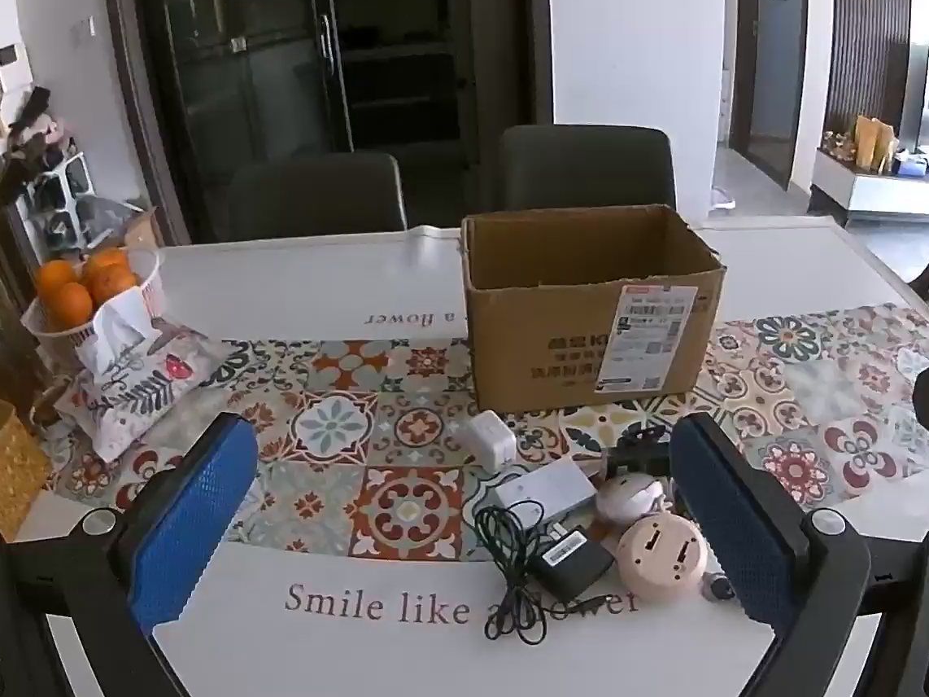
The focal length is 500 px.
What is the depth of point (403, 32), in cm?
264.7
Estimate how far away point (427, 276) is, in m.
0.73
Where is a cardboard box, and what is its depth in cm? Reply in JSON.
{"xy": [574, 300], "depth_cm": 41.5}
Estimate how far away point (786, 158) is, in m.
2.99
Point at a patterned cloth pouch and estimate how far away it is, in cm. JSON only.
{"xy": [113, 406], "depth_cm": 44.0}
